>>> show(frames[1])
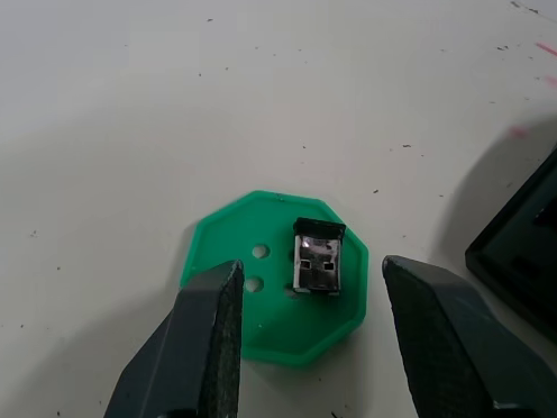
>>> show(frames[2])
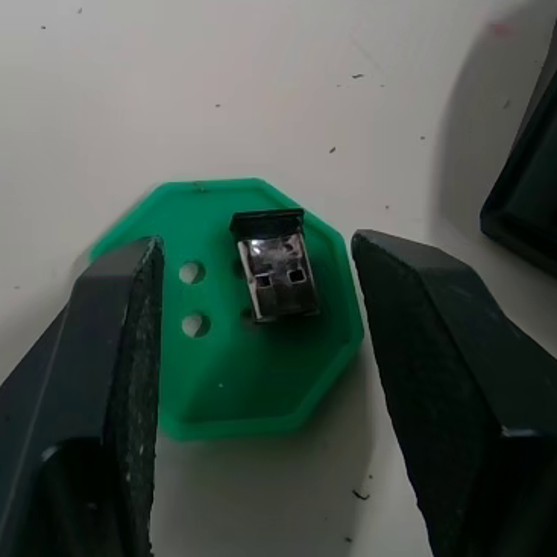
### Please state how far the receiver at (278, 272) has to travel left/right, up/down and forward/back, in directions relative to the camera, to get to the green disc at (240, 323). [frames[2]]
Left: 0.7 cm, down: 0.9 cm and back: 0.2 cm

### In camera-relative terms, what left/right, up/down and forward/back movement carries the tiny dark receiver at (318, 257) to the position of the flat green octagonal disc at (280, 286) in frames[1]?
Left: 1.0 cm, down: 0.7 cm and back: 0.1 cm

